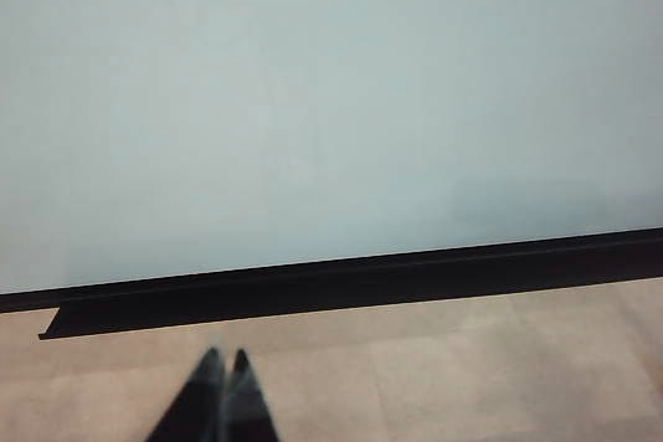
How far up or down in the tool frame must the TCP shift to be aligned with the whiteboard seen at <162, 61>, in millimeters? Down by 91 mm.
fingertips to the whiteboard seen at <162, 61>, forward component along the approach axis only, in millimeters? 394 mm.
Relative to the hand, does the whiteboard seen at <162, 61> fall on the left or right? Left.
